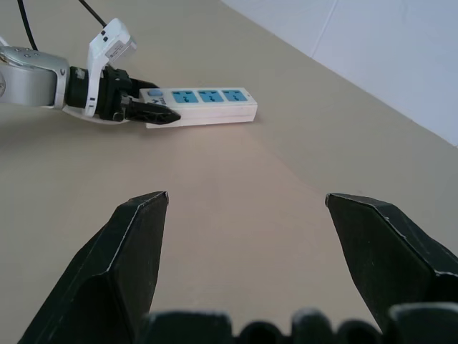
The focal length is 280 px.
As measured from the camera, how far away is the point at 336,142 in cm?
49.6

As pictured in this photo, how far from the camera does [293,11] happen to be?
0.739m

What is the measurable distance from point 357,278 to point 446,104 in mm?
669

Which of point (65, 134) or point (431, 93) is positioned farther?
point (431, 93)

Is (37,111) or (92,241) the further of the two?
(37,111)

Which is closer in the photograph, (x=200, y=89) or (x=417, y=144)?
(x=200, y=89)

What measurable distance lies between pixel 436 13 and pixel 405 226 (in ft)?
2.193

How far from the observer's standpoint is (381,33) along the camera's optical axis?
614 mm

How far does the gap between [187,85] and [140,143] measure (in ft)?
0.582

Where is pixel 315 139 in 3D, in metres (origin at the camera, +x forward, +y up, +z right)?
(0.490, 0.056, 0.158)

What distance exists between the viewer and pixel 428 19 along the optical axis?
54.6 cm

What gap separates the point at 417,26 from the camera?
22.08 inches

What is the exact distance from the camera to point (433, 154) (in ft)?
1.799

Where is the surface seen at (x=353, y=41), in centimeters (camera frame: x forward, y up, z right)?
(66.3, 30.9, 30.5)

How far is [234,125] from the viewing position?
465 mm

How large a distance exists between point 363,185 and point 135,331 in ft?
1.408

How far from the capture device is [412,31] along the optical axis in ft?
1.874
